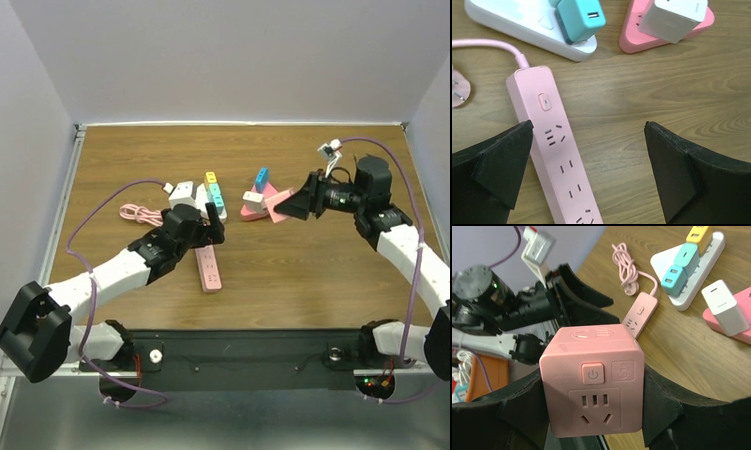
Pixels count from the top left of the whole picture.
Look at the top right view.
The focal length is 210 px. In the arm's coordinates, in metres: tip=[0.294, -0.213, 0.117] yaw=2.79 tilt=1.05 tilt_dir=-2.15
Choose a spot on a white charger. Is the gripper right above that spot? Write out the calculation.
White charger: at (672, 10)
Where the gripper would land: (565, 127)
Gap right in the picture ≈ 0.092 m
Gap up in the picture ≈ 0.115 m
Picture right, in the arm's axes = (cos(yaw), sin(yaw)) = (cos(2.79), sin(2.79)) = (-0.939, 0.344)
Picture up, in the arm's axes = (-sin(yaw), cos(yaw)) = (-0.344, -0.939)
Move = gap right · picture right + gap up · picture up = 0.092 · (-0.939, 0.344) + 0.115 · (-0.344, -0.939) = (-0.126, -0.076) m
Goal = tip + move = (0.294, -0.213) + (-0.126, -0.076) = (0.168, -0.289) m
Distance to move = √((-0.126)² + (-0.076)²) = 0.147 m
Lined up (within 0.02 m)? 0.147 ≥ 0.02, so no
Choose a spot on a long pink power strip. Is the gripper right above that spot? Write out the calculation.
Long pink power strip: at (558, 158)
Where the gripper would land: (565, 127)
Gap right in the picture ≈ -0.008 m
Gap up in the picture ≈ -0.032 m
Picture right, in the arm's axes = (cos(yaw), sin(yaw)) = (cos(2.79), sin(2.79)) = (-0.939, 0.344)
Picture up, in the arm's axes = (-sin(yaw), cos(yaw)) = (-0.344, -0.939)
Move = gap right · picture right + gap up · picture up = -0.008 · (-0.939, 0.344) + (-0.032) · (-0.344, -0.939) = (0.019, 0.027) m
Goal = tip + move = (0.294, -0.213) + (0.019, 0.027) = (0.313, -0.186) m
Distance to move = √(0.019² + 0.027²) = 0.033 m
Lined up (within 0.02 m)? 0.033 ≥ 0.02, so no
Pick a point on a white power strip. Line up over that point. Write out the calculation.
White power strip: at (506, 16)
Where the gripper would land: (565, 127)
Gap right in the picture ≈ -0.063 m
Gap up in the picture ≈ 0.104 m
Picture right, in the arm's axes = (cos(yaw), sin(yaw)) = (cos(2.79), sin(2.79)) = (-0.939, 0.344)
Picture up, in the arm's axes = (-sin(yaw), cos(yaw)) = (-0.344, -0.939)
Move = gap right · picture right + gap up · picture up = -0.063 · (-0.939, 0.344) + 0.104 · (-0.344, -0.939) = (0.023, -0.119) m
Goal = tip + move = (0.294, -0.213) + (0.023, -0.119) = (0.317, -0.332) m
Distance to move = √(0.023² + (-0.119)²) = 0.121 m
Lined up before the move (within 0.02 m)? 0.121 ≥ 0.02, so no
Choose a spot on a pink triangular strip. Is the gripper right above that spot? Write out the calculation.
Pink triangular strip: at (637, 34)
Where the gripper would land: (565, 127)
Gap right in the picture ≈ 0.088 m
Gap up in the picture ≈ 0.114 m
Picture right, in the arm's axes = (cos(yaw), sin(yaw)) = (cos(2.79), sin(2.79)) = (-0.939, 0.344)
Picture up, in the arm's axes = (-sin(yaw), cos(yaw)) = (-0.344, -0.939)
Move = gap right · picture right + gap up · picture up = 0.088 · (-0.939, 0.344) + 0.114 · (-0.344, -0.939) = (-0.122, -0.077) m
Goal = tip + move = (0.294, -0.213) + (-0.122, -0.077) = (0.172, -0.290) m
Distance to move = √((-0.122)² + (-0.077)²) = 0.144 m
Lined up (within 0.02 m)? 0.144 ≥ 0.02, so no
